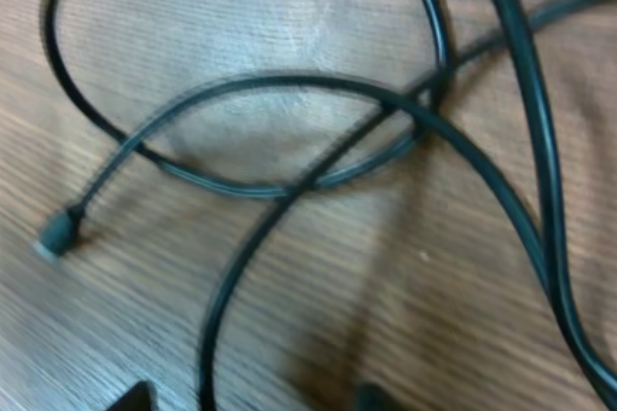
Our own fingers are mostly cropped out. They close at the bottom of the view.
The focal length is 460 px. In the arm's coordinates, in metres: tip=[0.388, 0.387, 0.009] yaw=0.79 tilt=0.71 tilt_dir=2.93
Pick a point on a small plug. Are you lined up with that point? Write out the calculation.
Small plug: at (58, 236)
Going straight down, the gripper lands at: (293, 390)
Offset right in the image ≈ -0.078 m
Offset up in the image ≈ 0.041 m
Image right, in the arm's axes = (cos(yaw), sin(yaw)) = (cos(0.79), sin(0.79)) = (0.704, 0.710)
Image up, in the arm's axes = (-sin(yaw), cos(yaw)) = (-0.710, 0.704)
Move = offset right * image right + offset up * image up = -0.078 * (0.704, 0.710) + 0.041 * (-0.710, 0.704) = (-0.084, -0.027) m
New position = tip + move = (0.388, 0.387) + (-0.084, -0.027) = (0.304, 0.360) m
Length of the move = sqrt((-0.084)^2 + (-0.027)^2) = 0.088 m
Lined up (within 0.02 m)? 0.088 >= 0.02, so no
